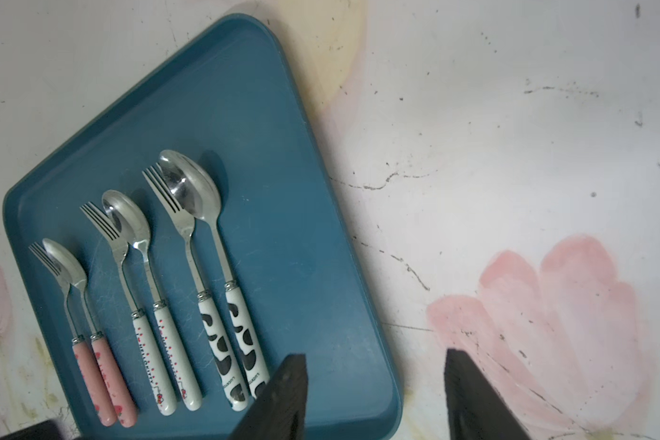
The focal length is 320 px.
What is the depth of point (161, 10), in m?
0.237
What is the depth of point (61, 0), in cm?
27.8
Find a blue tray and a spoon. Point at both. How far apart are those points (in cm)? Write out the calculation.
Blue tray: pixel (216, 105), depth ≈ 22.7 cm
Spoon: pixel (128, 218), depth ≈ 25.4 cm
Offset across the image ≈ 11.4 cm
Depth offset = 25.4 − 22.7 = 2.7 cm
Total distance = √(offset across the image² + depth offset²) = √(11.4² + 2.7²) = 11.7 cm
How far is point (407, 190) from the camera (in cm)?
18.6
